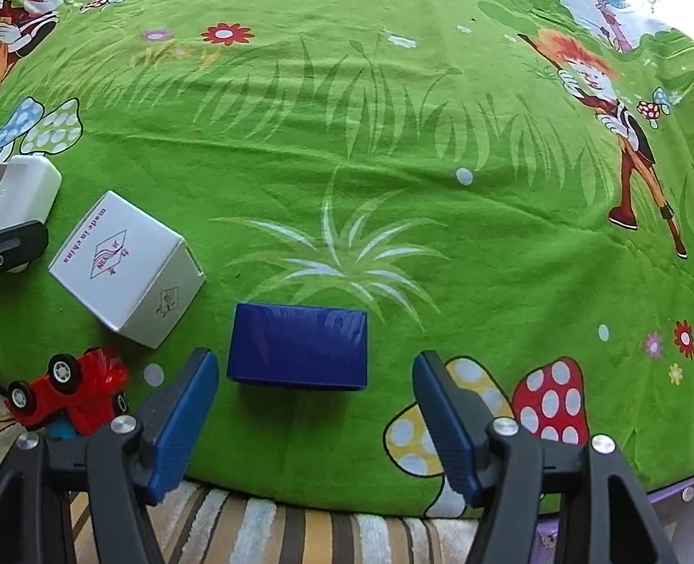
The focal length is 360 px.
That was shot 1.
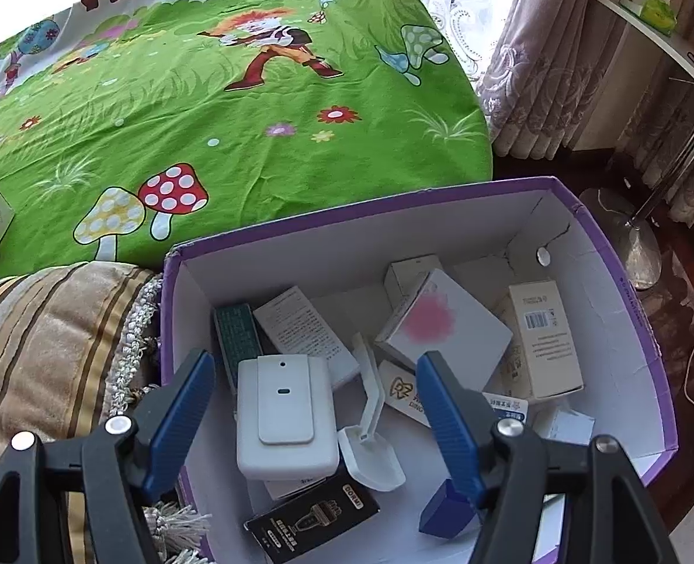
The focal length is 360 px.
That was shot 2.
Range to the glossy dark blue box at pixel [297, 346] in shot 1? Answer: Roughly 120 mm.
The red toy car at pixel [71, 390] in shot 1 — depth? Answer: Roughly 95 mm.
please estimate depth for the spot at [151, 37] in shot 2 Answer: Roughly 386 mm.
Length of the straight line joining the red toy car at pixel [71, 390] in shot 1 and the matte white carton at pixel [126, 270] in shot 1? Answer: Roughly 50 mm.
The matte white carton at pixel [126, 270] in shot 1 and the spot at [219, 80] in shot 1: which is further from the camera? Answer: The spot at [219, 80] in shot 1.
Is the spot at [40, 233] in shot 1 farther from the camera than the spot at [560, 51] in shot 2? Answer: No.
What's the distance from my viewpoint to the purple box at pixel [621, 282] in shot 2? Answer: Roughly 213 mm.
